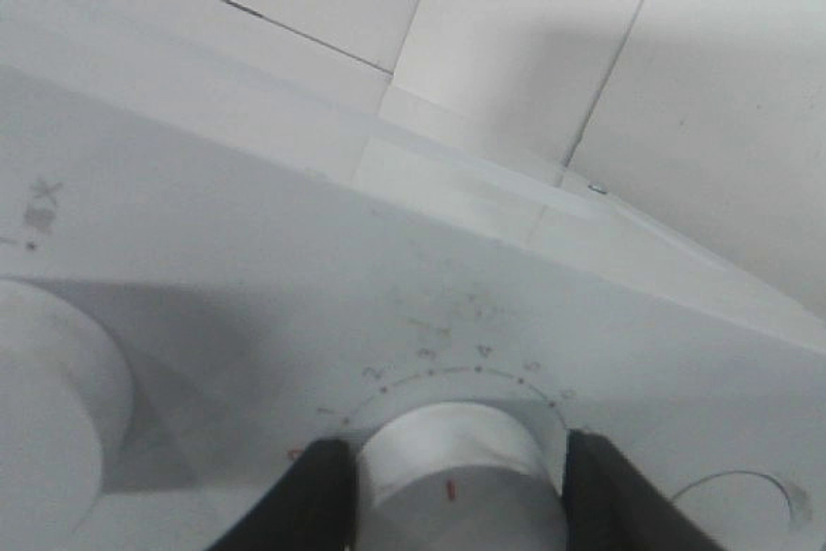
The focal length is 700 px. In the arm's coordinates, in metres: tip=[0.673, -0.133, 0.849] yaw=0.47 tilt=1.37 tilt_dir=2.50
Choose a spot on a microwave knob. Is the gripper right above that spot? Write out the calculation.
Microwave knob: at (452, 544)
Spot straight below the gripper: (453, 495)
Offset right in the image ≈ 0.002 m
Offset up in the image ≈ -0.010 m
Image right, in the arm's axes = (cos(yaw), sin(yaw)) = (cos(0.47), sin(0.47)) = (0.892, 0.453)
Image up, in the arm's axes = (-sin(yaw), cos(yaw)) = (-0.453, 0.892)
Move = offset right × image right + offset up × image up = 0.002 × (0.892, 0.453) + (-0.010) × (-0.453, 0.892) = (0.006, -0.008) m
Target = tip + move = (0.673, -0.133) + (0.006, -0.008) = (0.679, -0.141) m
Distance to move = √(0.006² + (-0.008)²) = 0.010 m
Lined up (within 0.02 m)? 0.010 < 0.02, so yes
